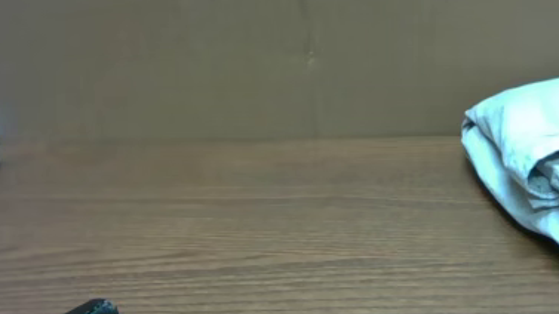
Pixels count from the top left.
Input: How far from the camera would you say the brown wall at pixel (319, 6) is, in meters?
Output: Somewhere near 0.564 m.
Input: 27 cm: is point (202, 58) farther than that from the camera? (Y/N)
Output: Y
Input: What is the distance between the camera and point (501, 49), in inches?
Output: Approximately 21.1 in.
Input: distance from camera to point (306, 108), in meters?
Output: That's 0.635 m.
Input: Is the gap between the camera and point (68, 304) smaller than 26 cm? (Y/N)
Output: N
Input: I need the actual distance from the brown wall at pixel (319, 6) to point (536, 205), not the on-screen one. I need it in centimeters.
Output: Just about 33.6 cm.
